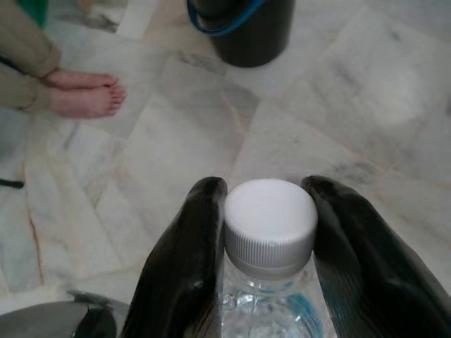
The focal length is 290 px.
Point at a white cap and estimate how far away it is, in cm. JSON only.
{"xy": [270, 225], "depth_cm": 7.8}
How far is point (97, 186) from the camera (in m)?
0.819
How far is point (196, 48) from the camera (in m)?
0.873
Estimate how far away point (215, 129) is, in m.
0.791
